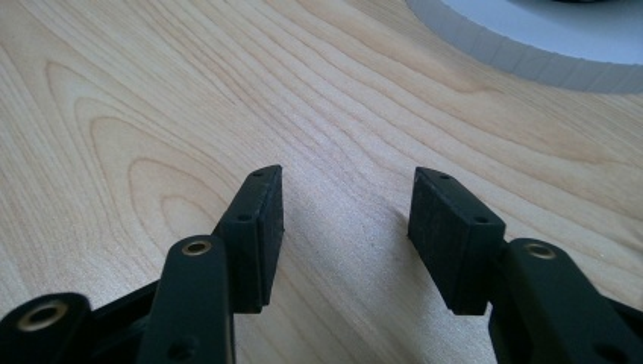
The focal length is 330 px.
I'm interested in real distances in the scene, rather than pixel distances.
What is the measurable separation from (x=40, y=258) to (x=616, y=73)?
22.2 cm

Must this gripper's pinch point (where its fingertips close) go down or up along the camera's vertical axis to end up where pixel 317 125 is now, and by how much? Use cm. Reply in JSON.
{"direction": "up", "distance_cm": 2.9}

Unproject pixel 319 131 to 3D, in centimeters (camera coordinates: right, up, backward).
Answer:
(-0.1, 2.0, -12.9)

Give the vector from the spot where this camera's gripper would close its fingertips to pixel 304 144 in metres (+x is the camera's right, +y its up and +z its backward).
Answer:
(-0.015, 0.021, -0.014)

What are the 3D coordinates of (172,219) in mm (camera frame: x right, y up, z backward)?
(-50, -13, -110)

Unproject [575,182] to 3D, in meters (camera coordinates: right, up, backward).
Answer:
(0.093, 0.000, -0.119)

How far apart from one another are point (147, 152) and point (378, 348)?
0.10 meters

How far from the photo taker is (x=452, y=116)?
134mm

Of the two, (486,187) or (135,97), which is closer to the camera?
(486,187)

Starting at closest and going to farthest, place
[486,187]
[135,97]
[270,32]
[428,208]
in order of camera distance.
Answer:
[428,208]
[486,187]
[135,97]
[270,32]

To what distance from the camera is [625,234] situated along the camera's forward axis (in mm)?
109

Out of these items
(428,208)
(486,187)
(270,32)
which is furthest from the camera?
(270,32)

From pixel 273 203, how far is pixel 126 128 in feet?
0.28

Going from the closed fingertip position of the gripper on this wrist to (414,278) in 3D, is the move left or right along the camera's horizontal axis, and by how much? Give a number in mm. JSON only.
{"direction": "right", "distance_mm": 20}

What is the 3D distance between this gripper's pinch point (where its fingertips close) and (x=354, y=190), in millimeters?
6

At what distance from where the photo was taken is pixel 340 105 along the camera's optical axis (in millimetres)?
136

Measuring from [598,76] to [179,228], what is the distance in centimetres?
17.3

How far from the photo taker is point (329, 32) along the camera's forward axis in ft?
0.52

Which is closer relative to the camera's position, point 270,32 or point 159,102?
point 159,102

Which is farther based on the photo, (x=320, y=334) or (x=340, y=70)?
(x=340, y=70)

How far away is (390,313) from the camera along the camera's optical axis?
9.6 centimetres

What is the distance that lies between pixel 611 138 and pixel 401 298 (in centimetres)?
10.9

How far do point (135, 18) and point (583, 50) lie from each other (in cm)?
20.5

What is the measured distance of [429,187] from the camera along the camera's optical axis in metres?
0.08

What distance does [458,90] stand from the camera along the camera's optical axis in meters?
0.14

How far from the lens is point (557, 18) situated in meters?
0.14

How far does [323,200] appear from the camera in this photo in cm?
11.4
